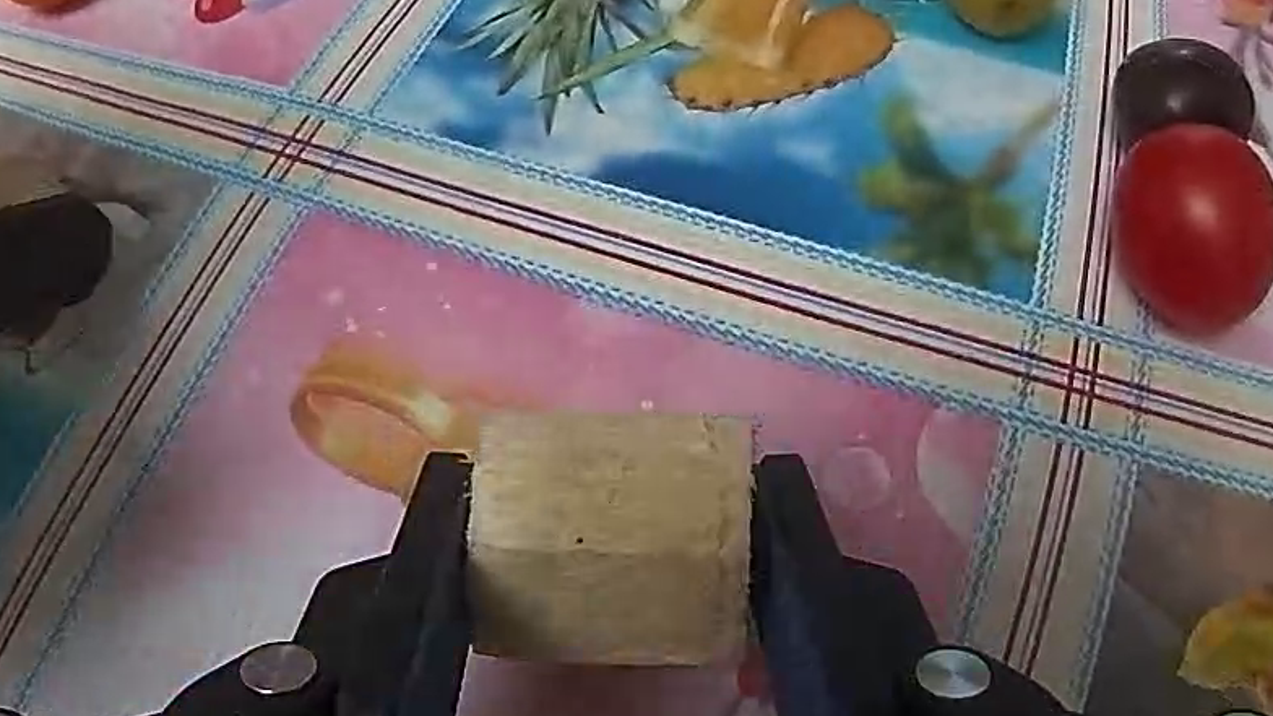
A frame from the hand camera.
Tell me how wide the block at (x=614, y=541) is. about 1.2 inches
What depth would a depth sensor at the camera report for the block at (x=614, y=541)? about 3.9 inches
